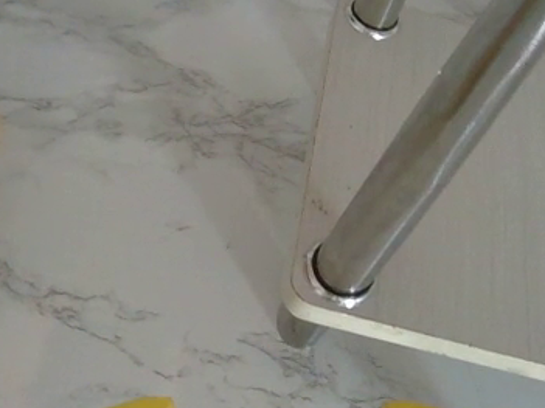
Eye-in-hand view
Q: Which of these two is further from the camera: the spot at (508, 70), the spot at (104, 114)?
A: The spot at (104, 114)
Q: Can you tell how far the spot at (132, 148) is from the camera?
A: ~33.7 centimetres
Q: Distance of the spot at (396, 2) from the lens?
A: ~32.5 centimetres
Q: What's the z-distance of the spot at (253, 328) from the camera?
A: ~29.7 centimetres
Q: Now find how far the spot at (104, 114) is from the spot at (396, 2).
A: ~17.0 centimetres
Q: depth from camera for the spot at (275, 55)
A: ~40.1 centimetres
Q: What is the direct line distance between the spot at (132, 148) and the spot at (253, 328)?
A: ~12.1 centimetres
